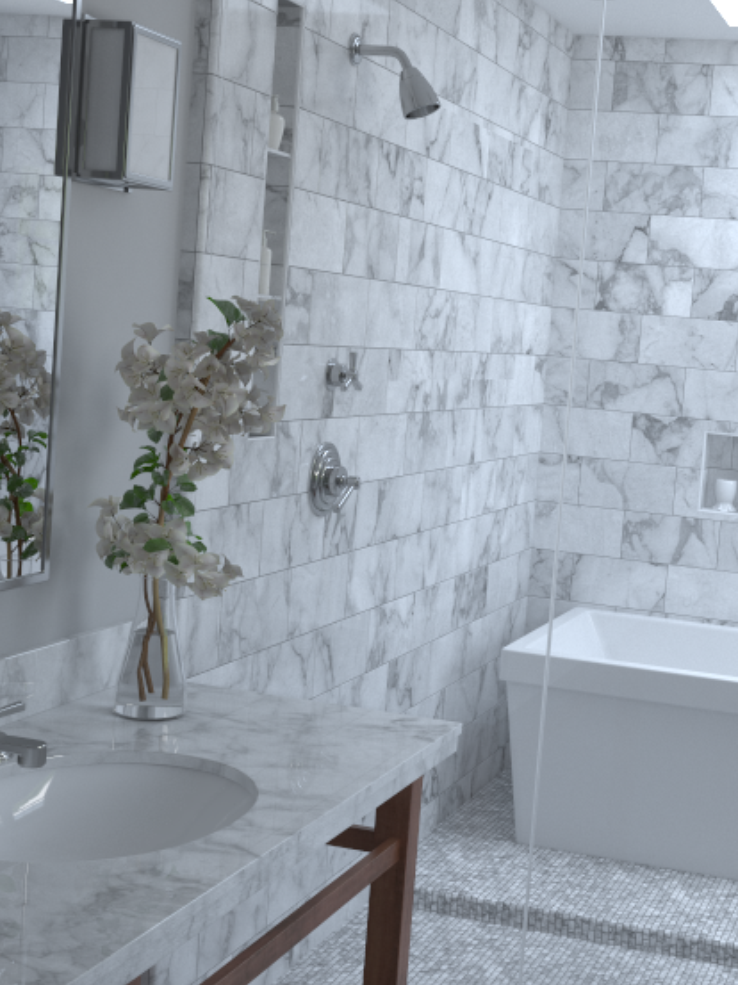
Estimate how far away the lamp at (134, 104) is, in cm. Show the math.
Edge pixels: (130, 21), (120, 188)
Actual size ≈ 27.7 cm
Size in pixels = √((130 − 120)² + (188 − 21)²) = 167 px
Focal length ≈ 1580 px
Distance from the camera = focal length × actual size ÷ size in pixels = 1580 × 27.7 ÷ 167 = 262.1 cm
